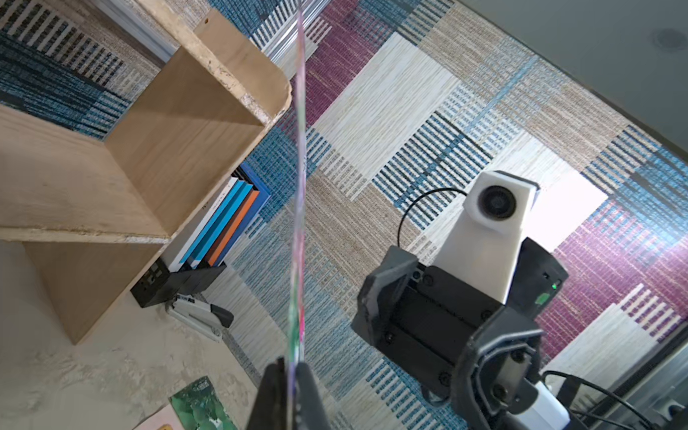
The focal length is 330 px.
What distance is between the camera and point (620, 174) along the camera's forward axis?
29.57 inches

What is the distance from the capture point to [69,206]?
30.7 centimetres

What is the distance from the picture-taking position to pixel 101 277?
45.3 cm

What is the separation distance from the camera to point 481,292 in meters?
0.233

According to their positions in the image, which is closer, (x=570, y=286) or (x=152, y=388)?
(x=152, y=388)

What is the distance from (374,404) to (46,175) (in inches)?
29.24

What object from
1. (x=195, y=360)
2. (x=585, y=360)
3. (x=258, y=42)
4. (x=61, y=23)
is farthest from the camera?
(x=258, y=42)

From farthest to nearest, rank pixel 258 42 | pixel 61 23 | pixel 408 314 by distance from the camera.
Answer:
pixel 258 42
pixel 61 23
pixel 408 314

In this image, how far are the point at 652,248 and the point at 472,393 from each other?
74.7 centimetres

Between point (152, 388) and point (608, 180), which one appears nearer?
point (152, 388)

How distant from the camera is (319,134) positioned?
83.8cm

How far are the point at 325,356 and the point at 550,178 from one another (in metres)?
0.604

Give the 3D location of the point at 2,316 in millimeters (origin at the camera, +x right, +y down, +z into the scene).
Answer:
(-456, 129, 388)

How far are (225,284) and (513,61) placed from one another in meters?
0.840

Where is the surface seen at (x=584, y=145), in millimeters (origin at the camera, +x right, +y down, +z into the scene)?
(477, -136, 760)

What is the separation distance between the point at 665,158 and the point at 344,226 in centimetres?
62.8

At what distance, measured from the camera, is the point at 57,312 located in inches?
18.05

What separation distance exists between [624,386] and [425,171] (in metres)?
0.513

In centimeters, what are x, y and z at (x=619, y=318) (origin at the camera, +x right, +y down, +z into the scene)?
(51.2, 17.9, 74.4)

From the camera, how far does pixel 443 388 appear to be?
8.86 inches

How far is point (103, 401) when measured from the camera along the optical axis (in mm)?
434

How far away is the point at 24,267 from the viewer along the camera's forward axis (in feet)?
1.510

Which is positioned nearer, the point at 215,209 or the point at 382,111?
the point at 215,209
